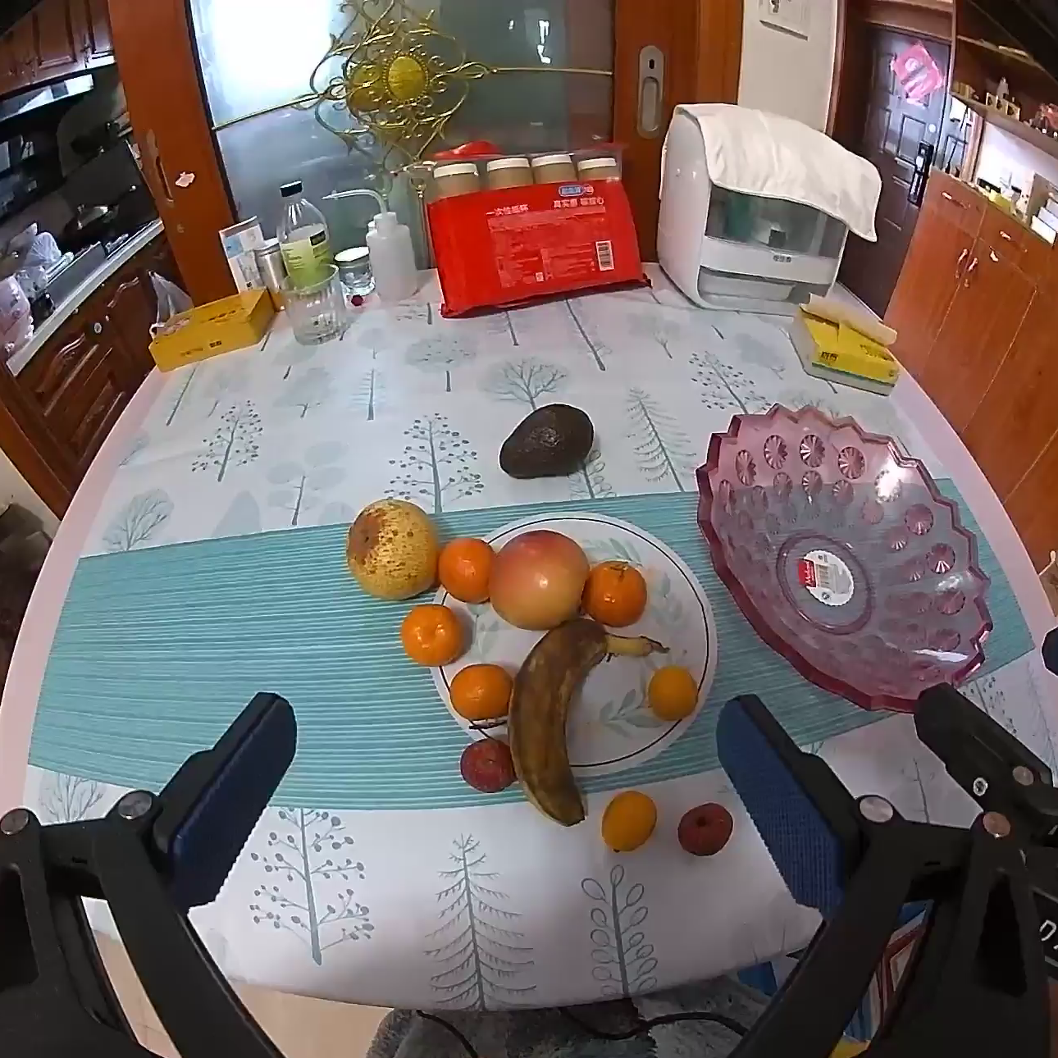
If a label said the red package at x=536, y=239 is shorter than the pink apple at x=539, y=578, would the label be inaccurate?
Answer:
Yes.
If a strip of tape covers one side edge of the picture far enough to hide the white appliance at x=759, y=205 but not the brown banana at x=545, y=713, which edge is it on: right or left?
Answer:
Right.
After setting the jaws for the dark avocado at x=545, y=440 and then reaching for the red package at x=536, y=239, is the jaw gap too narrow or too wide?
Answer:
Too narrow.
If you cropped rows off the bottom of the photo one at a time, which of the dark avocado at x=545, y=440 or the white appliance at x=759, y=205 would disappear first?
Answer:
The dark avocado.
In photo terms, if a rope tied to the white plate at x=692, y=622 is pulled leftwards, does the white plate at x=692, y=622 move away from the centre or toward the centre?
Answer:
Toward the centre.
